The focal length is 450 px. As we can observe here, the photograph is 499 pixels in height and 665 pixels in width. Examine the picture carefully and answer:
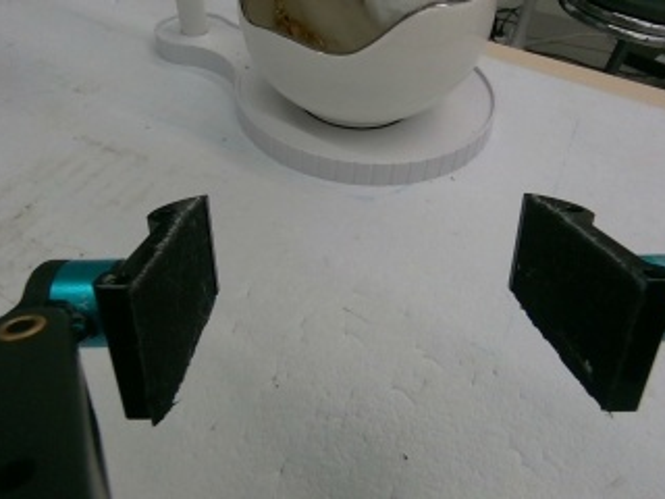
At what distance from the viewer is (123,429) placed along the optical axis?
15.9 centimetres

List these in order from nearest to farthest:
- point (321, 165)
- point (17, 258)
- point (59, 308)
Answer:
1. point (59, 308)
2. point (17, 258)
3. point (321, 165)

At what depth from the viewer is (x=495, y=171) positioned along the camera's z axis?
0.27 m

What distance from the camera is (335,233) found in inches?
8.88

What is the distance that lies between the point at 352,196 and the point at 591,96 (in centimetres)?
21.3

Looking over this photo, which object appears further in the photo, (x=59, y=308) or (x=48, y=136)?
(x=48, y=136)

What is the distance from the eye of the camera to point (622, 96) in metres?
0.33

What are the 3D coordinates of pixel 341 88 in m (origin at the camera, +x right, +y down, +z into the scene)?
(0.005, -0.079, 0.220)

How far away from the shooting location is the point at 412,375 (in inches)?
7.02

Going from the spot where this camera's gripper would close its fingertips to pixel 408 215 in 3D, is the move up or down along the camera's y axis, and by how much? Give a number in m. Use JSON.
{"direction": "up", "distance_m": 0.027}

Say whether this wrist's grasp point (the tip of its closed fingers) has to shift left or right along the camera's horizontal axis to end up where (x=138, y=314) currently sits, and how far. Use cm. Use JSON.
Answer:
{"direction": "left", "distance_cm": 4.0}

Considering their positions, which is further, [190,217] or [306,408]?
[306,408]

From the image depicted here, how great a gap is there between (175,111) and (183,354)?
23.4cm

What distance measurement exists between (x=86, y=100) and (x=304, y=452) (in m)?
0.26

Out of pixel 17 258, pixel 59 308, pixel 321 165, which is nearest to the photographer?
pixel 59 308

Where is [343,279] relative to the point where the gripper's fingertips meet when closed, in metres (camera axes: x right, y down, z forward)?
(-0.002, 0.005, 0.095)

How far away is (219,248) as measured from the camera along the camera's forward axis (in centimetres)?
21.5

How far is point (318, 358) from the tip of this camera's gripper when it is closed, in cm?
7.8

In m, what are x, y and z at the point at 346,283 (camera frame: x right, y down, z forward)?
(0.006, 0.016, 0.206)

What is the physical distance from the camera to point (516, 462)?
0.519 ft

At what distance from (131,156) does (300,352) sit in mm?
157

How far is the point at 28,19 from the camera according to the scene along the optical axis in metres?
0.37

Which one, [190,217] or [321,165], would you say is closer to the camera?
[190,217]

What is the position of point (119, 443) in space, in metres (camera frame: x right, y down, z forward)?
(-0.074, 0.068, 0.155)

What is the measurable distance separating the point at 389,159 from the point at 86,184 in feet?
0.54

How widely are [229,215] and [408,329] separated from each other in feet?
0.35

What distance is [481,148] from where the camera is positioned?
27.6 centimetres
